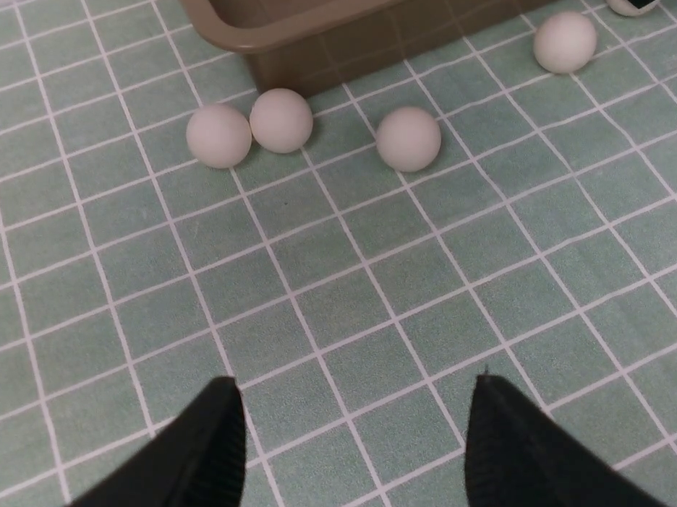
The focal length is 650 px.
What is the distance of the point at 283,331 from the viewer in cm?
36.7

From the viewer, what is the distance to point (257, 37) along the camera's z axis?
353 millimetres

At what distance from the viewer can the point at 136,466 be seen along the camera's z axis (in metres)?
0.085

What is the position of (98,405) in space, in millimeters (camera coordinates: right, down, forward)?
(-128, 81, 349)

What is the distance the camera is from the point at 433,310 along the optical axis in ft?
1.214

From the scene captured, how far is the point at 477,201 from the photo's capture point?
405 millimetres

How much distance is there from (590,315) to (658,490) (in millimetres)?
95

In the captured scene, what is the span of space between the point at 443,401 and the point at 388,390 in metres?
0.029

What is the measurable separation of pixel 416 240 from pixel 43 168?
0.810ft

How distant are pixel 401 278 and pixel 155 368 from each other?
0.147 metres

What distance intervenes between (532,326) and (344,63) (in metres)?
0.205

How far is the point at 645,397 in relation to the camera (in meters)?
0.343

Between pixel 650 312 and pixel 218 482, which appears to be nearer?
pixel 218 482

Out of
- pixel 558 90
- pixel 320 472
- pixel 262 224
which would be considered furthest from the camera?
pixel 558 90

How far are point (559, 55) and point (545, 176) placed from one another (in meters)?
0.084

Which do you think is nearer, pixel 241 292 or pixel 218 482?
pixel 218 482

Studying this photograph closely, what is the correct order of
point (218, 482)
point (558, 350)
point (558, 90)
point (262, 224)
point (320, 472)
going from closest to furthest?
point (218, 482) < point (320, 472) < point (558, 350) < point (262, 224) < point (558, 90)

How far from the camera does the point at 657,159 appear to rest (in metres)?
0.415

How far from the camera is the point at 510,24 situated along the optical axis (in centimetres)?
47.7

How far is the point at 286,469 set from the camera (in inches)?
12.99

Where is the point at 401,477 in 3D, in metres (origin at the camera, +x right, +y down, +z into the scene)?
(0.032, 0.113, 0.326)

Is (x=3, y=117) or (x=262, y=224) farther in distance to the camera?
(x=3, y=117)

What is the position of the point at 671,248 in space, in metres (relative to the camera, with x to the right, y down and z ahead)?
(0.196, -0.003, 0.385)
